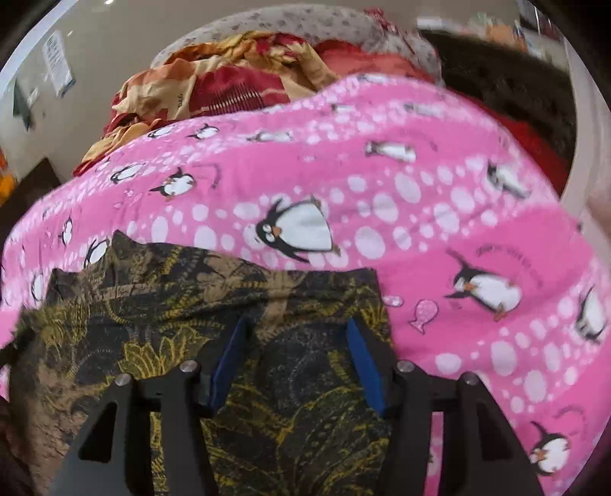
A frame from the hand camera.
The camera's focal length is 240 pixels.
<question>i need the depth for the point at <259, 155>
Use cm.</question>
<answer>Around 18.5 cm.</answer>
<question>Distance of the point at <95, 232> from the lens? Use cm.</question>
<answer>Around 17.1 cm.</answer>
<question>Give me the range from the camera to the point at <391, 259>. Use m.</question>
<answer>Around 0.138 m.</answer>
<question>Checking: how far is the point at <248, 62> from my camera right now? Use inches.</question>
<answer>Around 18.6 in.</answer>
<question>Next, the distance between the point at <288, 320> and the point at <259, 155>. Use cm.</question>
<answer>Around 14.1 cm.</answer>
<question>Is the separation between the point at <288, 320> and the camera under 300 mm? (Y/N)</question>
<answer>Y.</answer>
